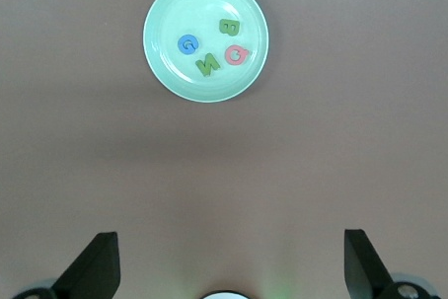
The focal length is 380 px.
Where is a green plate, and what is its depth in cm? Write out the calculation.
Pixel: (205, 33)
Opposite edges: (143, 39), (267, 39)
Size in the image = 267 − 143 = 124 px
Real size ≈ 19.6 cm
Distance = focal length × real size ÷ size in the image = 380 × 19.6 ÷ 124 = 60.1 cm
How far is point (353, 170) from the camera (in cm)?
66.5
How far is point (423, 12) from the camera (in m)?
0.61
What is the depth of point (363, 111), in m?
0.64
